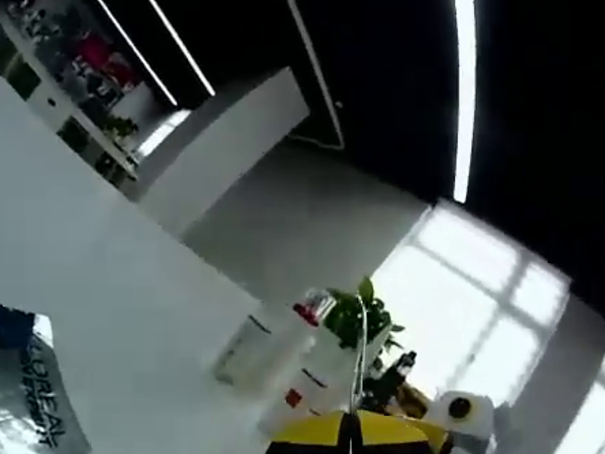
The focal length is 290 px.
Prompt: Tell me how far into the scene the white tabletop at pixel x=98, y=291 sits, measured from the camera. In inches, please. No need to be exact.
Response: 10 in

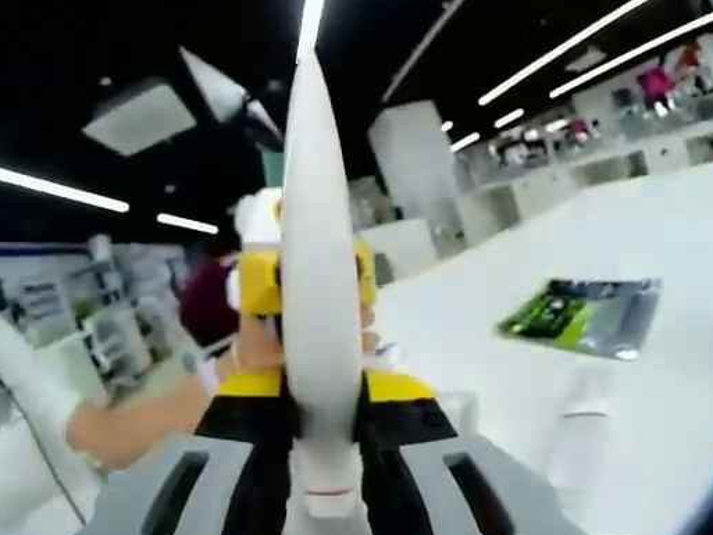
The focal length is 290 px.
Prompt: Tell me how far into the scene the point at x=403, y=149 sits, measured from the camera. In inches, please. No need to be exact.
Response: 177 in

